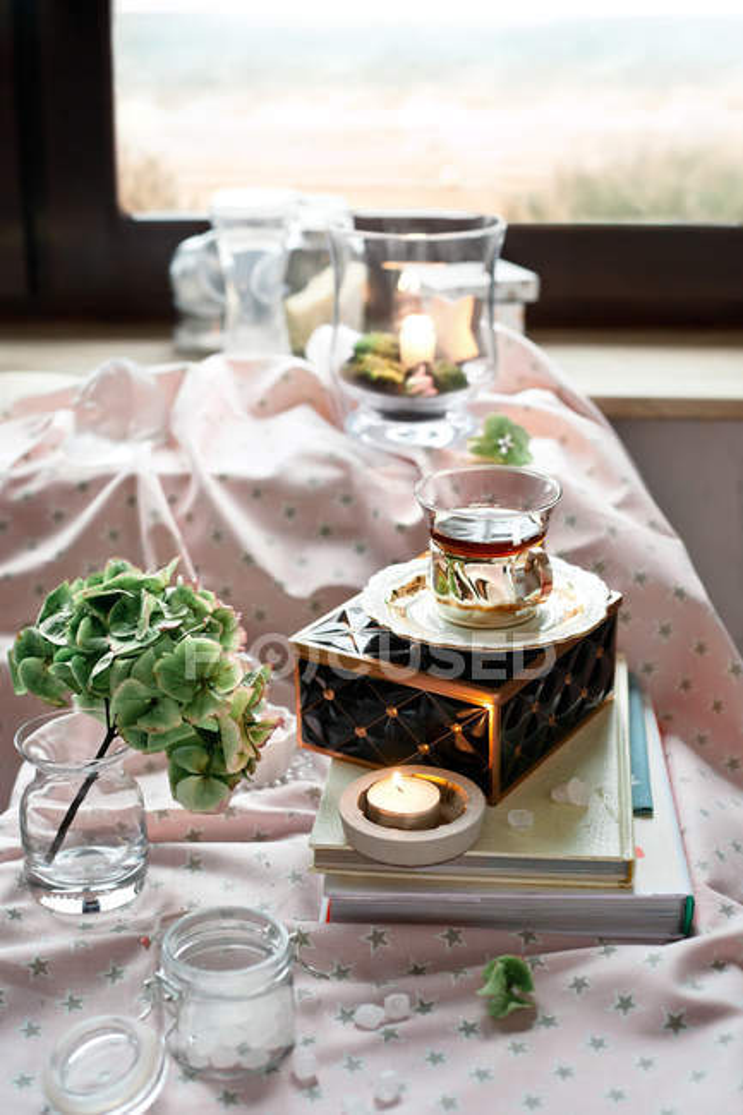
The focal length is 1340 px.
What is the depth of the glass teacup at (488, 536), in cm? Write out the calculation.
Edges: (490, 464), (491, 627)
Real span ≈ 11.7 cm
Span in pixels = √((491 − 490)² + (627 − 464)²) = 163 px
Depth = focal length × real span ÷ span in pixels = 1340 × 11.7 ÷ 163 = 96.2 cm
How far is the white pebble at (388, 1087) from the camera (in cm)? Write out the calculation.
Edges: (388, 1070), (388, 1108)
Real span ≈ 2.1 cm
Span in pixels = 1108 − 1070 = 38 px
Depth = focal length × real span ÷ span in pixels = 1340 × 2.1 ÷ 38 = 74.1 cm
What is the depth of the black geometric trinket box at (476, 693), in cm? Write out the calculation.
Edges: (297, 695), (610, 695)
Real span ≈ 22.3 cm
Span in pixels = 610 − 297 = 313 px
Depth = focal length × real span ÷ span in pixels = 1340 × 22.3 ÷ 313 = 95.5 cm
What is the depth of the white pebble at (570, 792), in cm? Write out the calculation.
Edges: (550, 794), (590, 794)
Real span ≈ 2.8 cm
Span in pixels = 590 − 550 = 40 px
Depth = focal length × real span ÷ span in pixels = 1340 × 2.8 ÷ 40 = 93.8 cm
